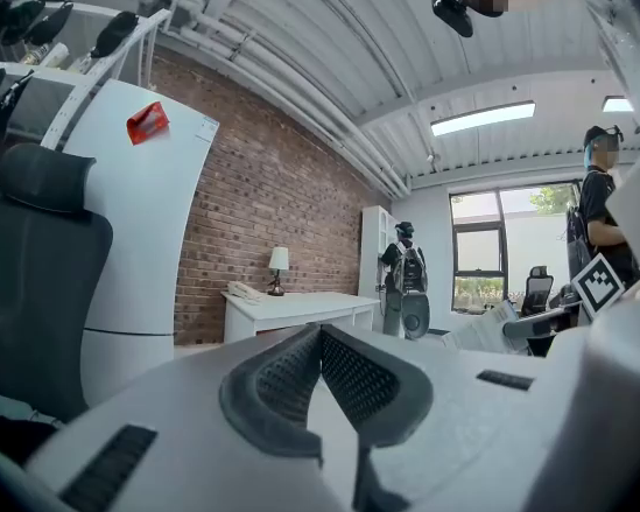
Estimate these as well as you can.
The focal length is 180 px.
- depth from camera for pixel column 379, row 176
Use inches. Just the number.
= 103.2
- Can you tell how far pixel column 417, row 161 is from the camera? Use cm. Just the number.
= 255.9
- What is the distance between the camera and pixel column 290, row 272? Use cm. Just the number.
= 159.3
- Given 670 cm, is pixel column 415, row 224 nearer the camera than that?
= yes
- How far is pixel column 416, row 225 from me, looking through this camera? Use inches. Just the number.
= 119.4
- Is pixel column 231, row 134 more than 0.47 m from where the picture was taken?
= yes
